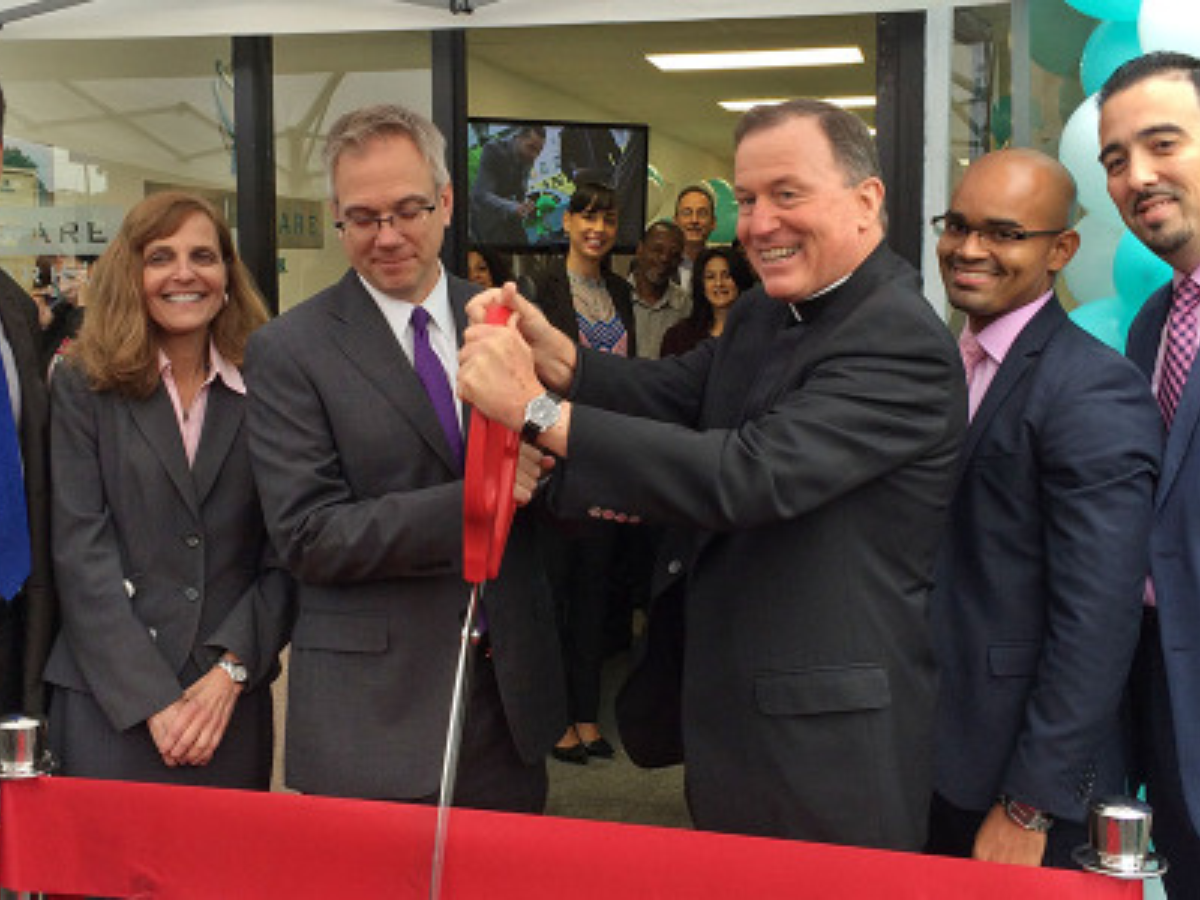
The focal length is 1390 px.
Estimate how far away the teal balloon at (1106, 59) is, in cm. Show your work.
Edges: (1079, 76), (1136, 25)
Actual size ≈ 13.9 cm
Size in the image = √((1136 - 1079)² + (76 - 25)²) = 76 px
Distance = focal length × actual size / size in the image = 1390 × 13.9 / 76 = 254.2 cm
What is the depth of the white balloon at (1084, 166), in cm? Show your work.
Edges: (1086, 97), (1109, 223)
Actual size ≈ 22.2 cm
Size in the image = √((1109 - 1086)² + (223 - 97)²) = 128 px
Distance = focal length × actual size / size in the image = 1390 × 22.2 / 128 = 241.1 cm
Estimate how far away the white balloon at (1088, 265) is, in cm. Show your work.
Edges: (1095, 214), (1078, 305)
Actual size ≈ 16.8 cm
Size in the image = √((1095 - 1078)² + (305 - 214)²) = 93 px
Distance = focal length × actual size / size in the image = 1390 × 16.8 / 93 = 251.1 cm
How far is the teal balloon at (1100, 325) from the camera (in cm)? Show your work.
Edges: (1069, 311), (1125, 350)
Actual size ≈ 12.1 cm
Size in the image = √((1125 - 1069)² + (350 - 311)²) = 68 px
Distance = focal length × actual size / size in the image = 1390 × 12.1 / 68 = 247.3 cm
